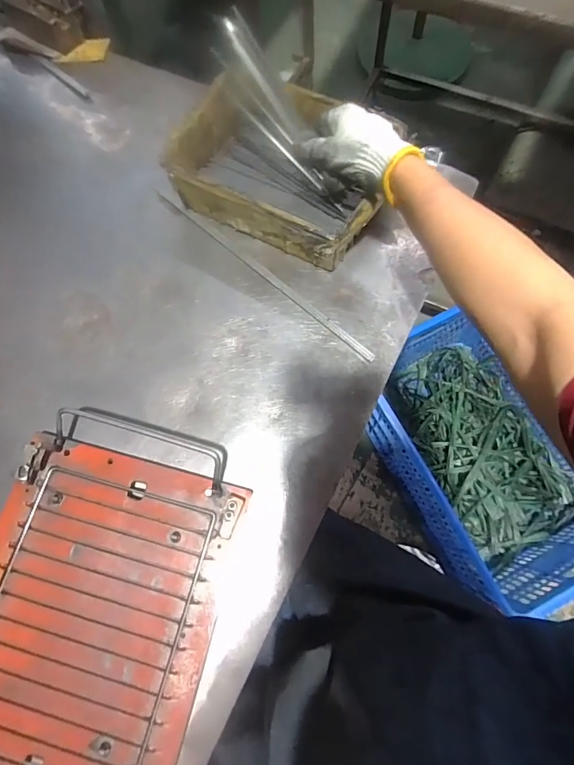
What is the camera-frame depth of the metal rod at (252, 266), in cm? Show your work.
Opposite edges: (159, 190), (373, 361)
True span across the line of sight ≈ 33.6 cm
Span in pixels = sqrt((373 - 159)^2 + (361 - 190)^2) = 274 px
Focal length ≈ 410 px
Depth = focal length * true span / span in pixels = 410 * 33.6 / 274 = 50.3 cm
